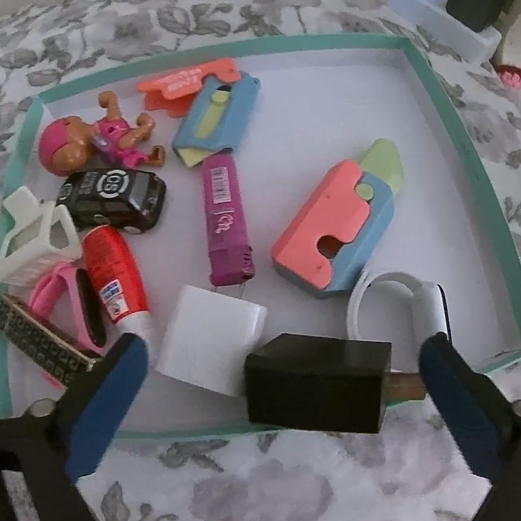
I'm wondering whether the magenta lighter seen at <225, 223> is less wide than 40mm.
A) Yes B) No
A
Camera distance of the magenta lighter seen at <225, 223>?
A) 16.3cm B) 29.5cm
A
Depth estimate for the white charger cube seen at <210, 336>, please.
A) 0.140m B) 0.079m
A
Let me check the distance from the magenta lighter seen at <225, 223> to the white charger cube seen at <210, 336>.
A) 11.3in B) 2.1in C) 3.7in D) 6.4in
B
